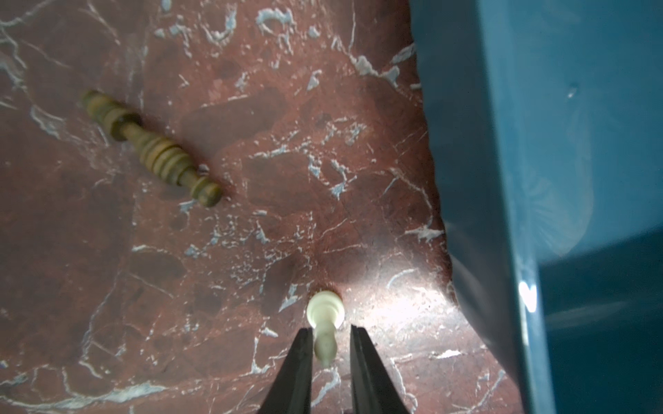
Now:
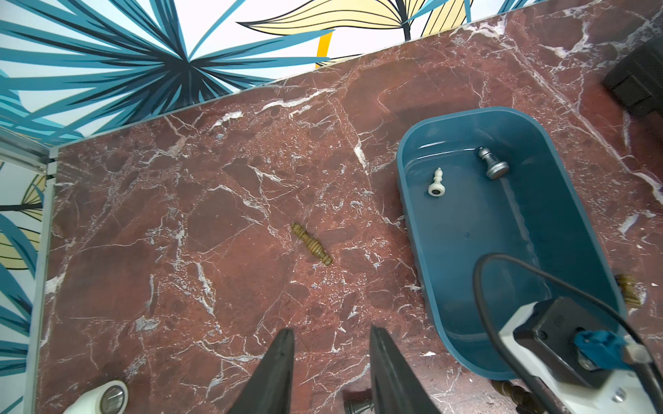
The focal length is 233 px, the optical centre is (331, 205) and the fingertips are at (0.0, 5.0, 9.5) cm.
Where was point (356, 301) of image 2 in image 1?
[296, 275]
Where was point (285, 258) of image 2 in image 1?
[105, 195]
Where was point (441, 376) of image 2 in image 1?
[467, 386]
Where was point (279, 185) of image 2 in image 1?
out of view
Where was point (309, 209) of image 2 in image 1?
[138, 48]
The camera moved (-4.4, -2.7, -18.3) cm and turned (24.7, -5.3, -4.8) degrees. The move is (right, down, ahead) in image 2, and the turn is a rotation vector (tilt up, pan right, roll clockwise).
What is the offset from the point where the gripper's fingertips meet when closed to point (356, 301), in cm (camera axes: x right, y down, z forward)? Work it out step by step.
In image 1: (296, 275)
Lens distortion: small
With the camera's turn undone = (296, 275) rotated by (-24.7, 5.3, 4.8) degrees = (300, 405)
Parallax in y = 405 - 301 = 104 px
Pixels from centre = 405 - 205 = 200 px
Depth = (focal length × move down - pixels from centre × move ahead) / parallax = (233 × (-2.7) - 200 × (-18.3)) / 104 = (-629.1 - (-3660)) / 104 = 3030.9 / 104 = 29.1 cm
Right of the camera ≈ 3.2 cm
Down from the camera ≈ 11.2 cm
From the fingertips = (right, down, depth) - fingertips = (3.2, 11.2, 29.1) - (0.0, 5.0, 9.5) = (3.2, 6.2, 19.6) cm
Is that point where the fingertips would close? no
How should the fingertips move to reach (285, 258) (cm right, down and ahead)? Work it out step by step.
In image 1: (105, 195)
Lens distortion: small
With the camera's turn undone = (105, 195) rotated by (-24.7, 5.3, 4.8) degrees = (130, 278)
Parallax in x = 130 - 285 = -155 px
Pixels from centre = 130 - 331 = -201 px
Depth = (focal length × move right - pixels from centre × move ahead) / parallax = (233 × (-4.4) - (-201) × (-18.3)) / (-155) = (-1025.2 - 3678.3) / (-155) = -4703.5 / (-155) = 30.3 cm
Right of the camera ≈ -6.0 cm
Down from the camera ≈ 6.5 cm
From the fingertips = (right, down, depth) - fingertips = (-6.0, 6.5, 30.3) - (0.0, 5.0, 9.5) = (-6.0, 1.5, 20.8) cm
Is that point where the fingertips would close? no
